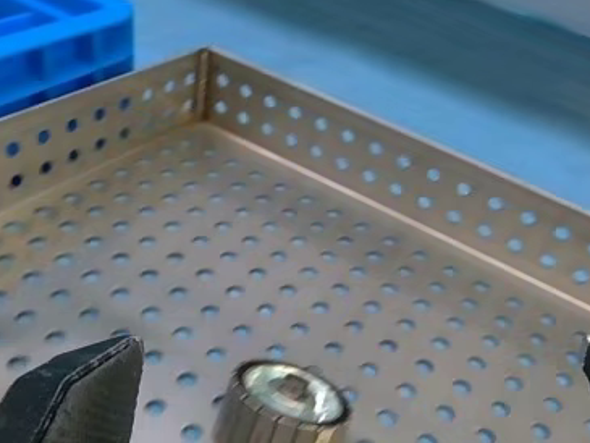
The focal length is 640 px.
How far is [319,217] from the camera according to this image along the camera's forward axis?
0.976 ft

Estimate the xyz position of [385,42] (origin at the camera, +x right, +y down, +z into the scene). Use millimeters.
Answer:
(67, -132, 490)

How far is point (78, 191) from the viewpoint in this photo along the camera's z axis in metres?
0.28

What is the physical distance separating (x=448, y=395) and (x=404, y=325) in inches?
1.46

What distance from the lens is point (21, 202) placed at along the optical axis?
260 millimetres

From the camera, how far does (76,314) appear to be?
0.731 feet

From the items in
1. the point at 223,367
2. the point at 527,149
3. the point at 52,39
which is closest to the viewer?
the point at 223,367

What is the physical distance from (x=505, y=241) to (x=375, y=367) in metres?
0.10

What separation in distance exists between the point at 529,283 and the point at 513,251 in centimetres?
1.6

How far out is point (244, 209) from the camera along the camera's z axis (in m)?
0.29

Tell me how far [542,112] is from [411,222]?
0.18 meters

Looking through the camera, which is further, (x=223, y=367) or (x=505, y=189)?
(x=505, y=189)

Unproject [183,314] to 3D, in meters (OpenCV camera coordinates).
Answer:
(-0.041, 0.034, 0.231)

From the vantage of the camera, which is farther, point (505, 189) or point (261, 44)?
point (261, 44)

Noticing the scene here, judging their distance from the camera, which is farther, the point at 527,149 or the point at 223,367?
the point at 527,149

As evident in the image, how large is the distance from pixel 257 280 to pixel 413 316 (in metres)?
0.06

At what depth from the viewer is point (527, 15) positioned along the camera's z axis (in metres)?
0.59

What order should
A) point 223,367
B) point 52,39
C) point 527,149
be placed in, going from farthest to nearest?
1. point 527,149
2. point 52,39
3. point 223,367

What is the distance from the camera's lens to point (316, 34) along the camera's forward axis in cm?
48.4

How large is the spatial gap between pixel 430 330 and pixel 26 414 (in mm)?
196

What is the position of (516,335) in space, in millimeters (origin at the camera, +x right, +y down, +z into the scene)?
(88, 45, 252)

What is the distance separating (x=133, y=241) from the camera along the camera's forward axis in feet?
0.85

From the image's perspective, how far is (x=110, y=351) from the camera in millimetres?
89
